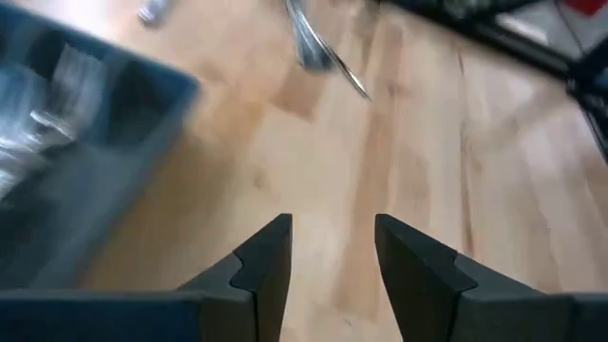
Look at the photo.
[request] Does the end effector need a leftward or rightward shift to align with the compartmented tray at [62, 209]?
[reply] left
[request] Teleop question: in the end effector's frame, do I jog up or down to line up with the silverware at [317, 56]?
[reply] up
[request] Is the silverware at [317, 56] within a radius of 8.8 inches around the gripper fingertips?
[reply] no
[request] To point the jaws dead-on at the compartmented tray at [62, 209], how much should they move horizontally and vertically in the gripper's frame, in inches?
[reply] left: 6.4 inches; down: 1.2 inches
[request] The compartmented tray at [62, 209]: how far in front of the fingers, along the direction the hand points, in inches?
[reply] 2.9 inches
